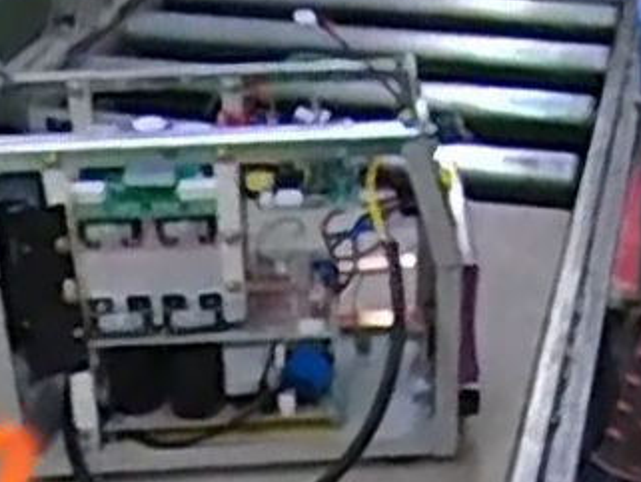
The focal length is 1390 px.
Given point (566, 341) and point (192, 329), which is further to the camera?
point (566, 341)

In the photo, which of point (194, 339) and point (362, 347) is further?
point (362, 347)

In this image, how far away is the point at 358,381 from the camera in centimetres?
99.3

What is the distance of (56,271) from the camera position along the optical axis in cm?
86.8

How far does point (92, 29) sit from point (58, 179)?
3.030 feet

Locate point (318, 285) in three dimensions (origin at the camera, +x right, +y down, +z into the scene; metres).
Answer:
(-0.001, 0.029, 0.925)

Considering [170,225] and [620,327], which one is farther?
[620,327]

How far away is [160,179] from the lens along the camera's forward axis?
86.0cm

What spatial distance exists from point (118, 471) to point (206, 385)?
0.286ft

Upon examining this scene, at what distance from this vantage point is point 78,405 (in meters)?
0.92

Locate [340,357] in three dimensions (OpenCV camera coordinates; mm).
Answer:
(15, 86, 1034)

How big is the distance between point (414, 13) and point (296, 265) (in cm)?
98.7

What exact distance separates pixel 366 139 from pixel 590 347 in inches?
12.61

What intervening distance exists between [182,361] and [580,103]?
0.73 metres

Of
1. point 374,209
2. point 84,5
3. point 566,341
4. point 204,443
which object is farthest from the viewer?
point 84,5

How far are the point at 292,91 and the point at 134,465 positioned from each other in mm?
273

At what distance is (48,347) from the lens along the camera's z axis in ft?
2.93

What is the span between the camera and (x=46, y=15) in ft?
5.53

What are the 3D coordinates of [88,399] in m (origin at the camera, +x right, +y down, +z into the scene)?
(-0.150, 0.102, 0.920)

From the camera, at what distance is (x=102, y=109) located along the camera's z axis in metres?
0.91

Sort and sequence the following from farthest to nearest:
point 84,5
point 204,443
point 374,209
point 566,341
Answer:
point 84,5
point 566,341
point 204,443
point 374,209

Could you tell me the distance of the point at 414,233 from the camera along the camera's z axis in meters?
0.85

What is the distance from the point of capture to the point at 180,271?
2.863ft
